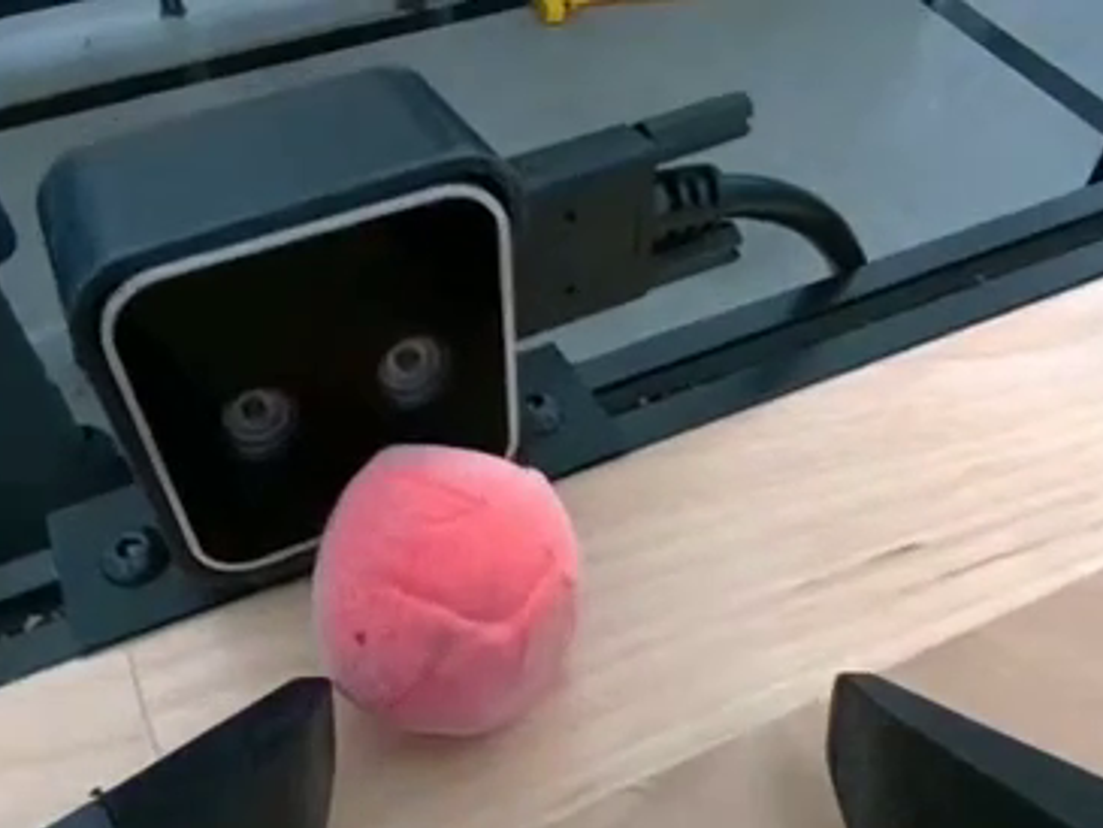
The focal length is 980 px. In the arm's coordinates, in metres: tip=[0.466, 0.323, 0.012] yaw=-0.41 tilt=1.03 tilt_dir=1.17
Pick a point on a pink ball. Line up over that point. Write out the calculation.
Pink ball: pixel (445, 587)
Where the gripper would land: (573, 749)
Offset right in the picture ≈ -0.014 m
Offset up in the picture ≈ 0.007 m
Picture right, in the arm's axes = (cos(yaw), sin(yaw)) = (cos(-0.41), sin(-0.41)) = (0.917, -0.399)
Picture up, in the arm's axes = (-sin(yaw), cos(yaw)) = (0.399, 0.917)
Move = offset right * picture right + offset up * picture up = -0.014 * (0.917, -0.399) + 0.007 * (0.399, 0.917) = (-0.010, 0.012) m
Goal = tip + move = (0.466, 0.323) + (-0.010, 0.012) = (0.456, 0.335) m
Length of the move = sqrt((-0.010)^2 + 0.012^2) = 0.016 m
Lined up before moving (within 0.02 m)? 0.016 < 0.02, so yes
